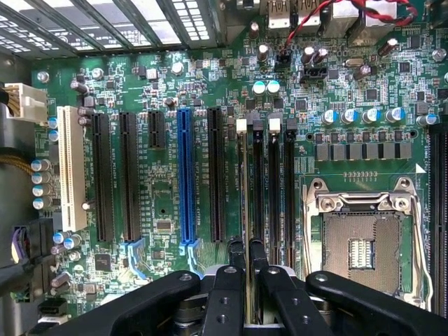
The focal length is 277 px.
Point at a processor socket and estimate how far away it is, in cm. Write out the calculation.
Position in the image: (364, 241)
Opposite edges: (303, 245), (423, 242)
Size in pixels = √((423 − 303)² + (245 − 242)²) = 120 px
Actual size ≈ 7.5 cm
Depth = focal length × actual size / size in pixels = 277 × 7.5 / 120 = 17.3 cm
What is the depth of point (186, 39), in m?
0.17
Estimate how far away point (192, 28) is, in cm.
15.9
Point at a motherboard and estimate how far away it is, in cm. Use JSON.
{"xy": [161, 203], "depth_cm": 19.5}
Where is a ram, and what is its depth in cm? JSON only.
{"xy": [243, 196], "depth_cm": 18.7}
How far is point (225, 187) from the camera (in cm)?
19.0
